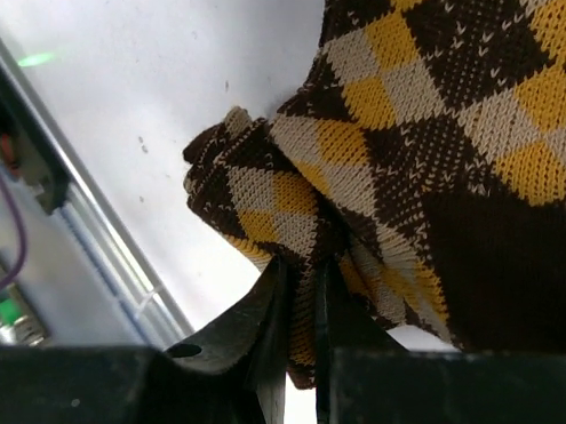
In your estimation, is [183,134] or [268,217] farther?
[183,134]

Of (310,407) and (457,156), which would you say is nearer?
(457,156)

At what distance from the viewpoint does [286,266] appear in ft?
0.43

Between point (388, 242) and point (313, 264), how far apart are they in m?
0.03

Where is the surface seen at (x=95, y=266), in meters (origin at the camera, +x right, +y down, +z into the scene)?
(-0.147, 0.043, 0.367)

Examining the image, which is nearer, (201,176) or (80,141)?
(201,176)

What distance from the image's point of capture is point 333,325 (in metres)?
0.09

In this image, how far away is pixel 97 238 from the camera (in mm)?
343

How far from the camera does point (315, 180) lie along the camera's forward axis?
119 mm

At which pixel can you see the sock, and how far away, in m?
(496,109), 0.095 m

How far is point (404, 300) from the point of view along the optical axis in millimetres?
124

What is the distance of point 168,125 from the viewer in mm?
211

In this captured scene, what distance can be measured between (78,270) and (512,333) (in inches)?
15.22

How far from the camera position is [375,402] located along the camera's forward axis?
0.03 m

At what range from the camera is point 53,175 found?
1.078 ft

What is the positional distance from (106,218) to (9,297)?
528 mm

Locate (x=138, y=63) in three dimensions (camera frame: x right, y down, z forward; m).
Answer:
(-0.064, -0.067, 0.206)

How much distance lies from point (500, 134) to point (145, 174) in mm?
196
